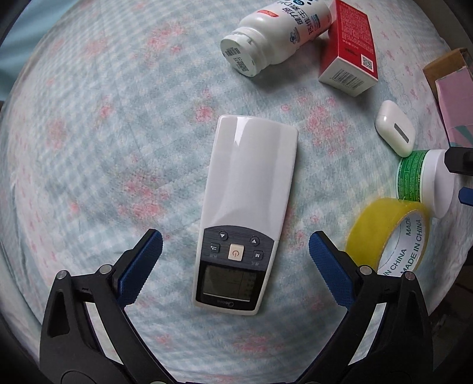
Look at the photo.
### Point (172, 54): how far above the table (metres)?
0.000

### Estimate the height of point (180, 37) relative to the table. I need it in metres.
0.000

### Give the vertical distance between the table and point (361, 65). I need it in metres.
0.038

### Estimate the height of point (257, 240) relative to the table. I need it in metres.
0.016

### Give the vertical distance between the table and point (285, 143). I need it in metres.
0.016

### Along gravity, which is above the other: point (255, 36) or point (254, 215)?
point (255, 36)

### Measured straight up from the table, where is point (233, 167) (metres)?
0.016

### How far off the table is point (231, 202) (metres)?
0.016

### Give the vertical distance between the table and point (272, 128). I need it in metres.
0.017

